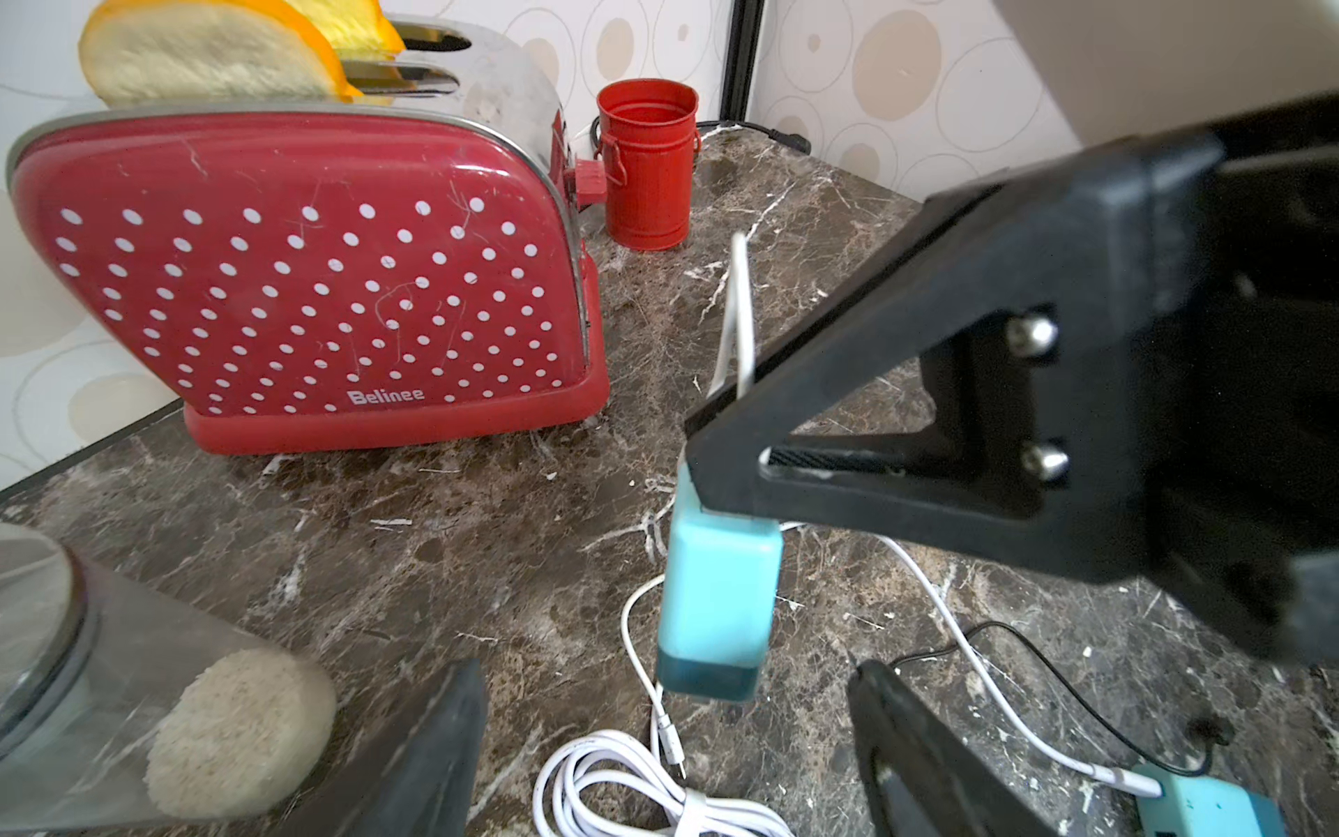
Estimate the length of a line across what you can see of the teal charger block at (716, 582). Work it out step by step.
Physical size ≈ 2.6 cm
Edge pixels: (665, 576), (776, 590)
Size in pixels = √((776 − 665)² + (590 − 576)²) = 112 px
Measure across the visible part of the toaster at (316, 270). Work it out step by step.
Physical size ≈ 19.1 cm
Edge pixels: (295, 101), (339, 448)
Size in pixels = √((339 − 295)² + (448 − 101)²) = 350 px
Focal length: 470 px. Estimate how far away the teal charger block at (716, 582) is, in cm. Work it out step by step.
Distance from the camera = focal length × physical size / size in pixels = 470 × 2.6 / 112 = 10.9 cm
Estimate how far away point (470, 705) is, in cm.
8.8
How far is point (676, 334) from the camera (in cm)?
41.9
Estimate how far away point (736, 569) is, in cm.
10.6
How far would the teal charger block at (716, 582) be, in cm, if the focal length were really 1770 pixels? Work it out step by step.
Distance from the camera = focal length × physical size / size in pixels = 1770 × 2.6 / 112 = 41.1 cm
